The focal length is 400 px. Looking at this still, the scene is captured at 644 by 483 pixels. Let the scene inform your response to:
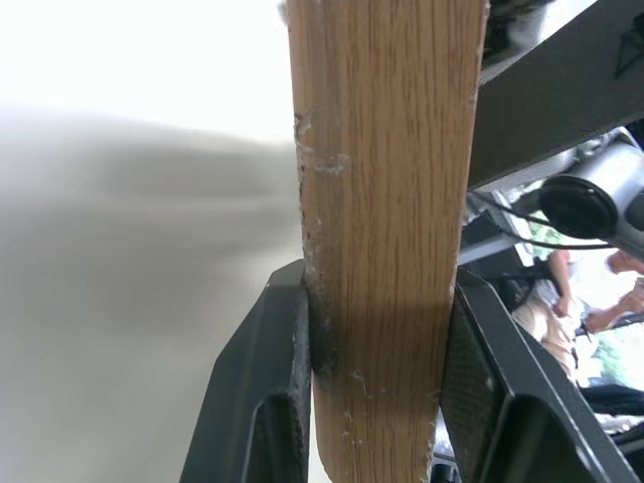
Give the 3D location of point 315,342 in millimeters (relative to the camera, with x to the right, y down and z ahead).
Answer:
(-1, 19, 77)

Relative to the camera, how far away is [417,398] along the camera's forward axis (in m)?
0.08

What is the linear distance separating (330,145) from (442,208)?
0.02 metres

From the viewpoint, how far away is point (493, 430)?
58 mm

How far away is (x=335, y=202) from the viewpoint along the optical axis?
0.06 meters

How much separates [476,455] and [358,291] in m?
0.03

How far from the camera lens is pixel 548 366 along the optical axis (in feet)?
0.20

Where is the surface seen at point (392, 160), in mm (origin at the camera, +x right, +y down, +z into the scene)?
(11, -13, 61)

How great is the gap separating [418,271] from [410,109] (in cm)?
2.6

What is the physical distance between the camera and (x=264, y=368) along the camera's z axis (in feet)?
0.19

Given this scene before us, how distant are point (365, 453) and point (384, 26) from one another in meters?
0.08

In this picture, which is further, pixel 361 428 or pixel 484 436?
pixel 361 428

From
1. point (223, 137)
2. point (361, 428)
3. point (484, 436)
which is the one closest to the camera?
point (484, 436)

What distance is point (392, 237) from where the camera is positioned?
64 millimetres

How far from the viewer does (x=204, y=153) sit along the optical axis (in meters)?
0.20

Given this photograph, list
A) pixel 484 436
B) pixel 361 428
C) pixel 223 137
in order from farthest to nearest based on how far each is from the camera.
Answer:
pixel 223 137 > pixel 361 428 > pixel 484 436

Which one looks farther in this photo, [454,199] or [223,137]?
[223,137]

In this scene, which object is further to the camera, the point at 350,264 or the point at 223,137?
the point at 223,137

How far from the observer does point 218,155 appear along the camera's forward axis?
0.687 ft

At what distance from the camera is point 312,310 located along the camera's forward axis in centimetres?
7.4

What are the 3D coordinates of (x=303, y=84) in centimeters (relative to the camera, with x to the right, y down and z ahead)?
(-0.3, -2.4, 6.1)

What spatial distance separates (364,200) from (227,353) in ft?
0.10
